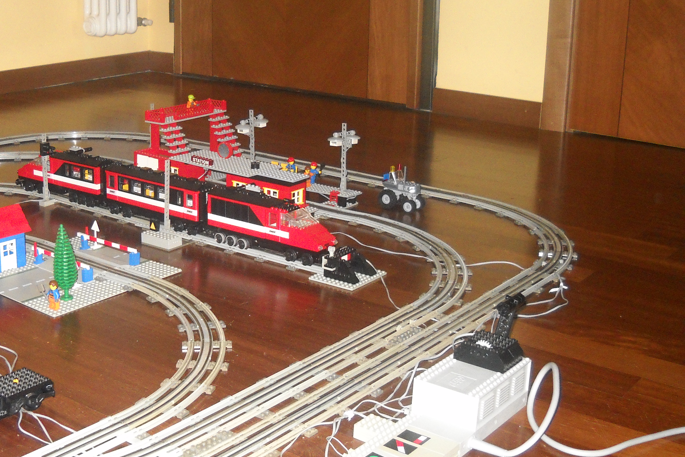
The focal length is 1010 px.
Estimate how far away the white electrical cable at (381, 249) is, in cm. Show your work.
Opposite edges: (333, 234), (430, 261)
Physical size: about 17.3 cm
Size in pixels = sqrt((430 - 333)^2 + (261 - 234)^2) = 101 px
Depth = focal length * physical size / size in pixels = 1010 * 17.3 / 101 = 173.0 cm
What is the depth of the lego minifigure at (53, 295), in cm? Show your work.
Opposite edges: (54, 280), (54, 310)
Physical size: about 4.2 cm
Size in pixels = 310 - 280 = 30 px
Depth = focal length * physical size / size in pixels = 1010 * 4.2 / 30 = 141.4 cm
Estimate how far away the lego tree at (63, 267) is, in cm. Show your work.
Opposite edges: (62, 224), (66, 300)
Physical size: about 11.1 cm
Size in pixels = sqrt((66 - 62)^2 + (300 - 224)^2) = 76 px
Depth = focal length * physical size / size in pixels = 1010 * 11.1 / 76 = 147.5 cm
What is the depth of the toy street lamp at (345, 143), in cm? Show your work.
Opposite edges: (355, 131), (340, 189)
Physical size: about 11.6 cm
Size in pixels = sqrt((355 - 340)^2 + (189 - 131)^2) = 60 px
Depth = focal length * physical size / size in pixels = 1010 * 11.6 / 60 = 195.3 cm
